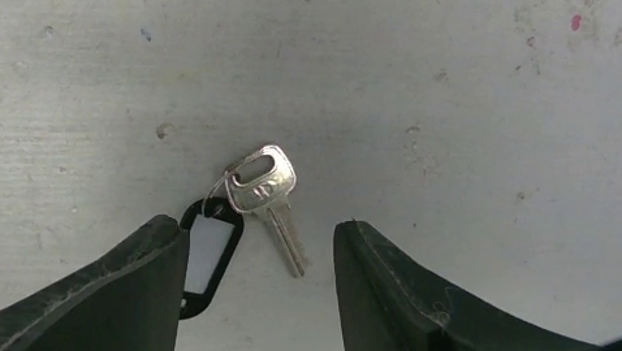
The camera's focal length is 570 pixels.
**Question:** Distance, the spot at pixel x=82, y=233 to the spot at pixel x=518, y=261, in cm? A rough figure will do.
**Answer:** Roughly 17 centimeters.

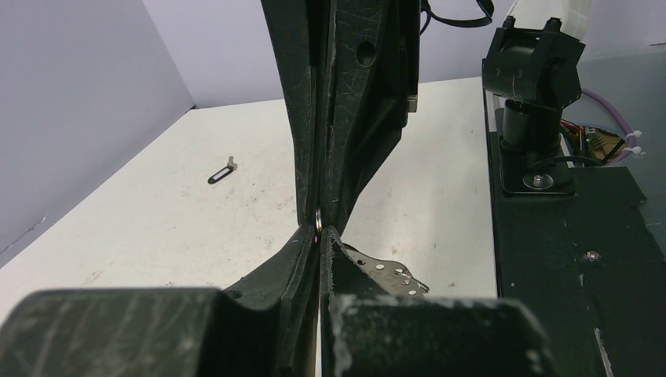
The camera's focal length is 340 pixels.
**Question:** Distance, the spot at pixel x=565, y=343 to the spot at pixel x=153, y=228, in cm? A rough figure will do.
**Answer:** Roughly 52 centimeters.

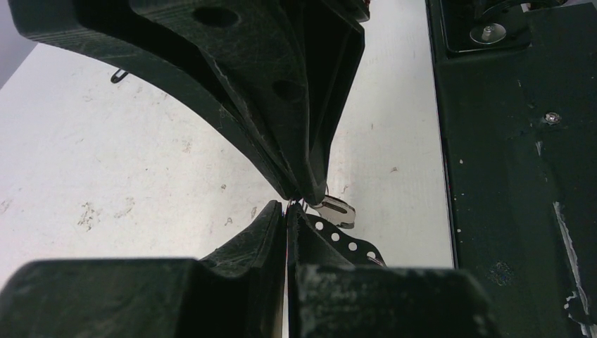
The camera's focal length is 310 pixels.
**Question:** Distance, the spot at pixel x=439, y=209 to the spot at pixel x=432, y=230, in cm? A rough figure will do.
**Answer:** Roughly 2 centimeters.

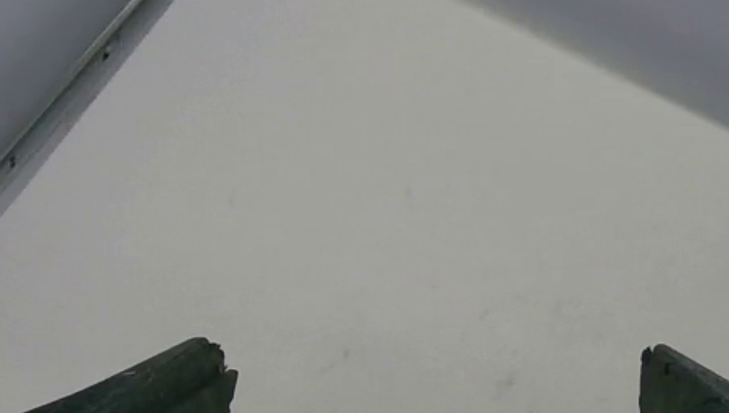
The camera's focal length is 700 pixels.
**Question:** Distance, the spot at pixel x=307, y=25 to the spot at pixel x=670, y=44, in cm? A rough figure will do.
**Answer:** Roughly 29 centimeters.

